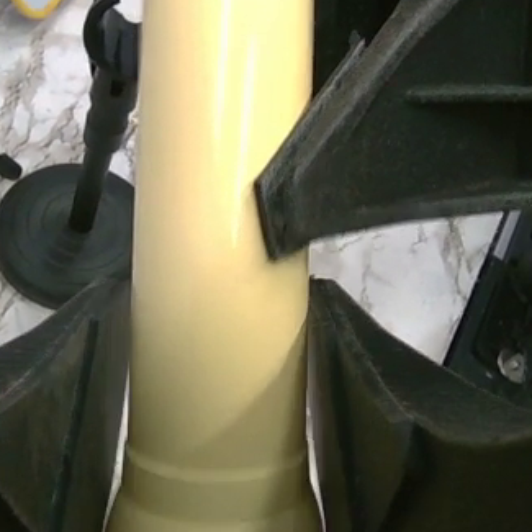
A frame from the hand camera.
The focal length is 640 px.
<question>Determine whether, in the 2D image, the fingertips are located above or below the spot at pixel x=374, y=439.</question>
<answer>Above.</answer>
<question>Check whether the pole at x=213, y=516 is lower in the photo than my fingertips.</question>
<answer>Yes.</answer>
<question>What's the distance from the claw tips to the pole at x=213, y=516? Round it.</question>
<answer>Approximately 5 cm.</answer>
